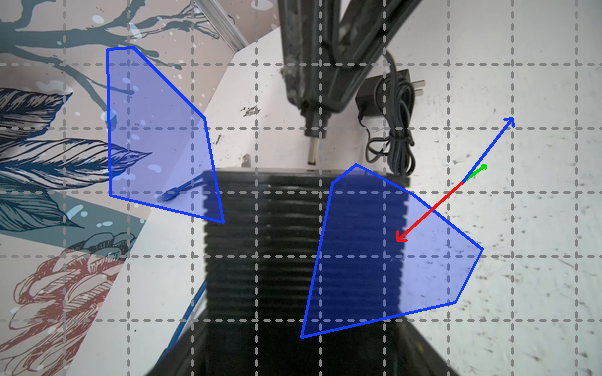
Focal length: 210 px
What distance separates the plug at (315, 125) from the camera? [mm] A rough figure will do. I'd say 73 millimeters.
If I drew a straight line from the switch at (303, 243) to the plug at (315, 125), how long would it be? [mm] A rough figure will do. Roughly 37 millimeters.
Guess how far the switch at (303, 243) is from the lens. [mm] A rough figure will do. 68 millimeters or so.
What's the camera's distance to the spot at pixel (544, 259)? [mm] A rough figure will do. Depth: 126 millimeters.
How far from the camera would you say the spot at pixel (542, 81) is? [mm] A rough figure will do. I'd say 168 millimeters.
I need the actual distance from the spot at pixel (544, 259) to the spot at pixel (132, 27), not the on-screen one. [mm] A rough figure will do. ~754 millimeters
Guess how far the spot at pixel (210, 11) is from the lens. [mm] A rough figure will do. The spot at pixel (210, 11) sits about 625 millimeters away.
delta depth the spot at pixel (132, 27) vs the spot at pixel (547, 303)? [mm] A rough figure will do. Just about 374 millimeters.
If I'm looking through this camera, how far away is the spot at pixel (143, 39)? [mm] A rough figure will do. 508 millimeters, roughly.
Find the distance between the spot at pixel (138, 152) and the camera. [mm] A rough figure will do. It's 495 millimeters away.
